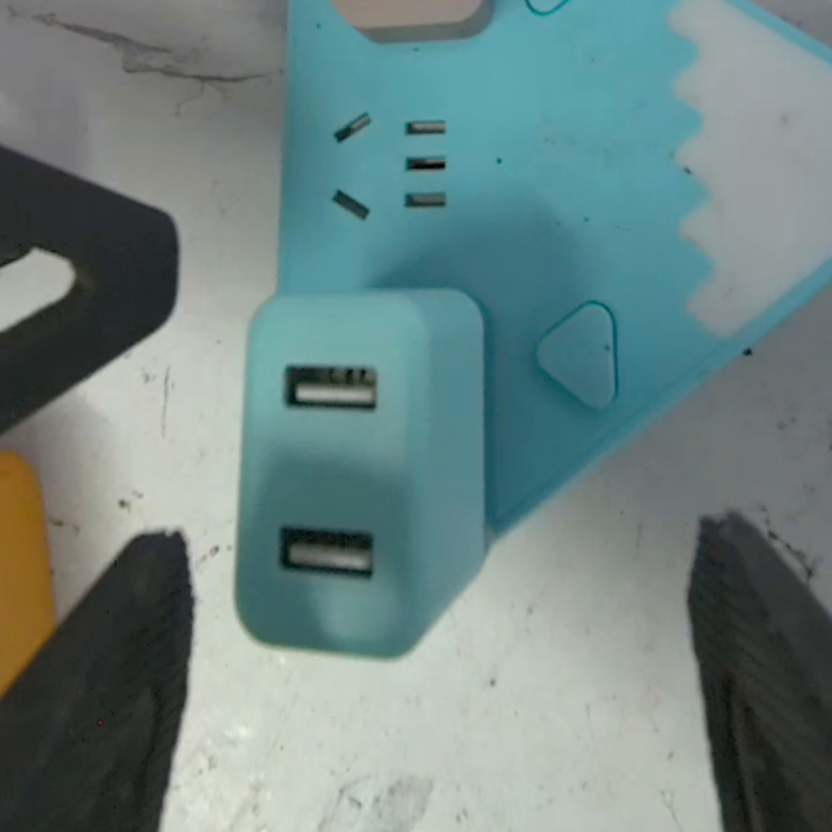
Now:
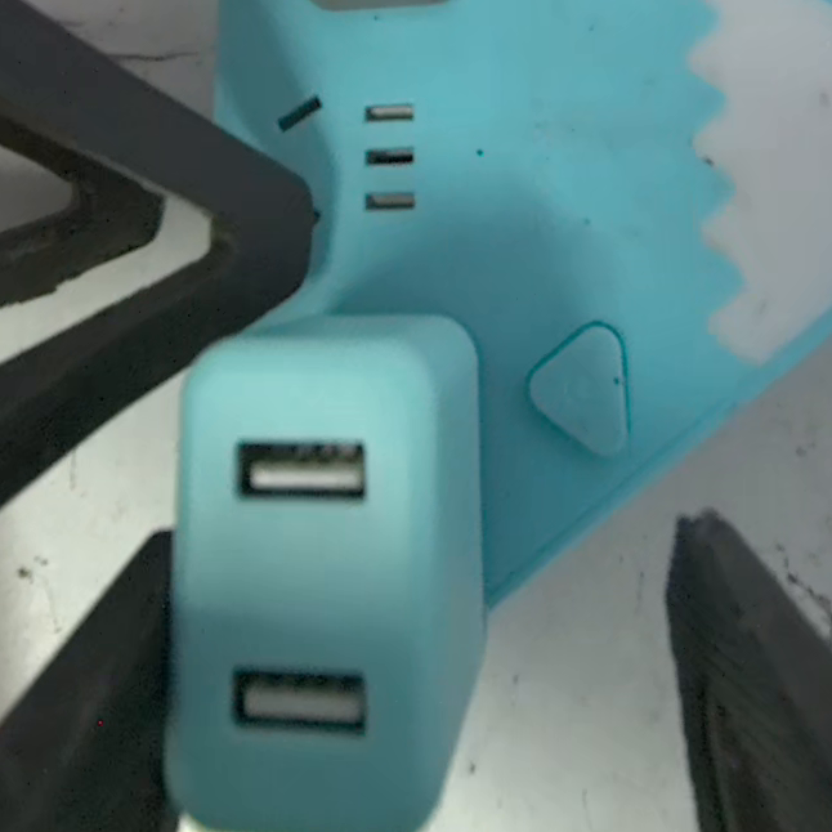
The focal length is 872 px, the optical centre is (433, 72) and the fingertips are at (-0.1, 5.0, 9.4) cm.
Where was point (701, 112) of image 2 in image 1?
[682, 131]
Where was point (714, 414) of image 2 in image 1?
[688, 377]
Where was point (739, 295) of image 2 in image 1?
[710, 281]
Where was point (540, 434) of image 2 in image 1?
[544, 390]
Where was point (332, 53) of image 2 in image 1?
[381, 78]
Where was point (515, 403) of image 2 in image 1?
[524, 364]
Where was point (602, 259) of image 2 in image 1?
[597, 249]
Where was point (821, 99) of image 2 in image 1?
[782, 121]
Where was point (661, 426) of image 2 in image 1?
[644, 386]
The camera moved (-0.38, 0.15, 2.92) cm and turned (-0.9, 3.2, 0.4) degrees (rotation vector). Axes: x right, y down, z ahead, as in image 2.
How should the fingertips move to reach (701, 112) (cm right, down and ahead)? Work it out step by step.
Match in image 1: (682, 131)
Lens distortion: small
Without the rotation = (682, 131) rotated by (0.9, -3.2, -0.4) degrees = (630, 115)
Parallax in x = 630 − 701 = -71 px
Pixels from centre = 630 − 433 = 197 px
Depth = (focal length × move right − pixels from centre × move ahead) ÷ parallax = (872 × (-0.38) − 197 × 2.92) ÷ (-71) = (-331.36 − 575.24) ÷ (-71) = -906.6 ÷ (-71) = 12.8 cm
Right of the camera = (x − centre x) × depth ÷ focal length = (701 − 433) × 12.8 ÷ 872 = 3.9 cm
Down from the camera = (y − centre y) × depth ÷ focal length = (112 − 72) × 12.8 ÷ 872 = 0.6 cm
From the fingertips = (right, down, depth) − fingertips = (3.9, 0.6, 12.8) − (-0.1, 5.0, 9.4) = (4.0, -4.4, 3.4) cm
Would closing now pinch that exact spot? no
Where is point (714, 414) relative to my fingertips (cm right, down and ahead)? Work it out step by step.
Match in image 1: (688, 377)
Lens distortion: small
Without the rotation = (688, 377) rotated by (0.9, -3.2, -0.4) degrees = (637, 356)
Parallax in x = 637 − 714 = -77 px
Pixels from centre = 637 − 433 = 204 px
Depth = (focal length × move right − pixels from centre × move ahead) ÷ parallax = (872 × (-0.38) − 204 × 2.92) ÷ (-77) = (-331.36 − 595.68) ÷ (-77) = -927.04 ÷ (-77) = 12.0 cm
Right of the camera ≈ 3.9 cm
Down from the camera ≈ 4.4 cm
From the fingertips = (right, down, depth) − fingertips = (3.9, 4.4, 12.0) − (-0.1, 5.0, 9.4) = (4.0, -0.6, 2.6) cm
Would closing now pinch that exact spot? no
